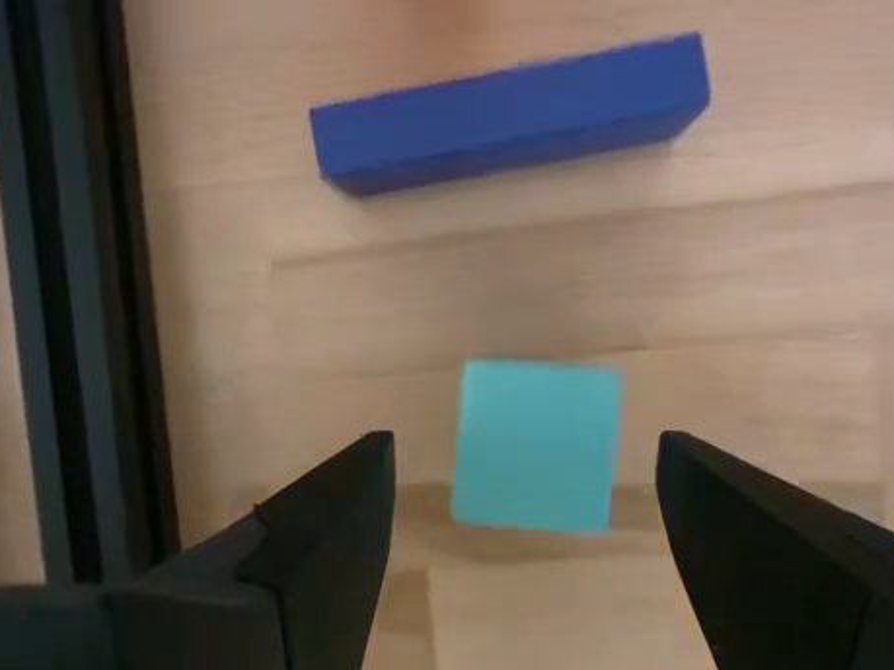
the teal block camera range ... 117 millimeters
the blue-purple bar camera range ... 123 millimeters
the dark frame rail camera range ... 127 millimeters
